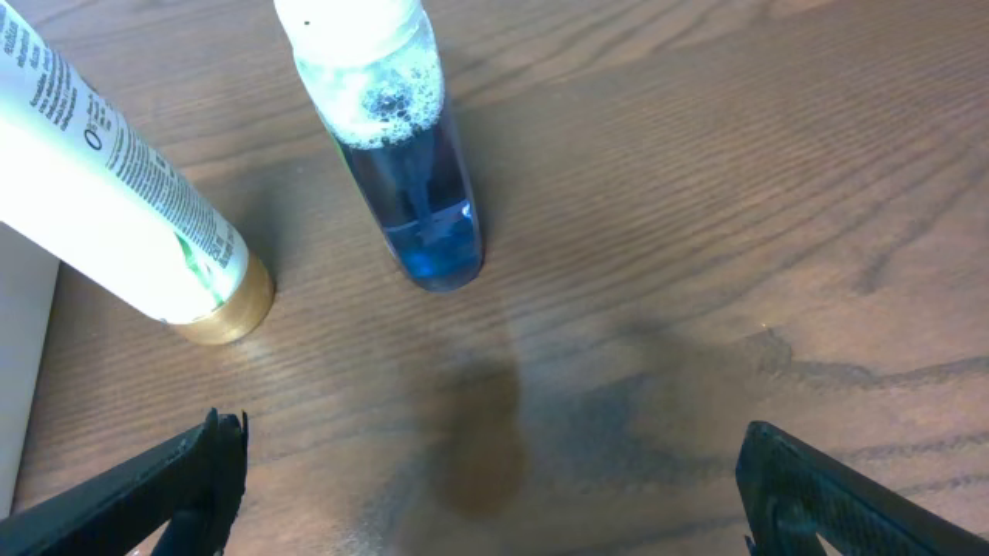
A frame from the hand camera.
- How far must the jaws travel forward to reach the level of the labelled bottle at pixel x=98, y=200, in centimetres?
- about 7.7cm
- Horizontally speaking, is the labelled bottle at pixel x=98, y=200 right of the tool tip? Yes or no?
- no
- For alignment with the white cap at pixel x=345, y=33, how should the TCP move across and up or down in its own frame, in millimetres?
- left: 38mm, up: 75mm
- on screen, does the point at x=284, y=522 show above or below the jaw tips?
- below
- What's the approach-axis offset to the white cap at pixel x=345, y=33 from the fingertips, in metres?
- about 0.071m
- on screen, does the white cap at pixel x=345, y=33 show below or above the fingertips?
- above
